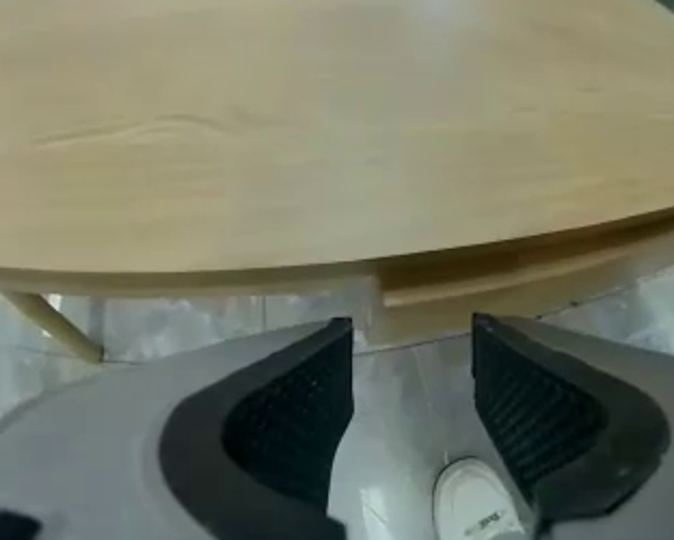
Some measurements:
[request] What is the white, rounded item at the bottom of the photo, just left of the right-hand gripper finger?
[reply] It looks like the toe of a white shoe.
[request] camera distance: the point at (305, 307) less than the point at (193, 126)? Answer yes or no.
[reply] no
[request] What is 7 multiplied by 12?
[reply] Seven multiplied by twelve is 84.
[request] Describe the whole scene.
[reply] A pale wooden table with a curved edge fills the top of the view, with an open slot under its right side and a slanted leg at the left. Below it is a shiny grey floor where a bit of white footwear can be seen. Two dark gripper fingers with ridged inner pads reach in from the bottom, with nothing held between them.
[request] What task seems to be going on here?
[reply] The open gripper is being held at the edge of a piece of furniture, perhaps approaching it, but the exact task isn't clear.
